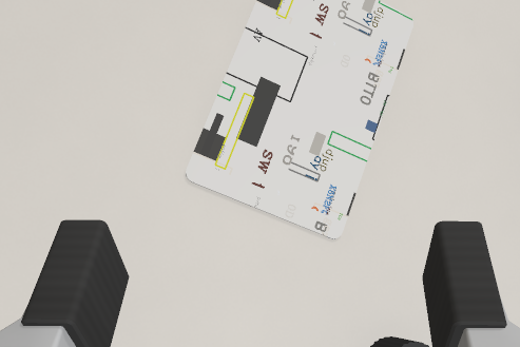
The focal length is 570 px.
The card at 302,98: nearer than 5 centimeters to the end effector's fingertips? True or false?
Answer:
false
Forward gap along the gripper's pointing direction between gripper tips and the spot at 467,16?
Answer:
11.5 centimeters
Sighting down the gripper, is the spot at 467,16 within 3.1 centimeters of that line? True or false?
Answer:
false
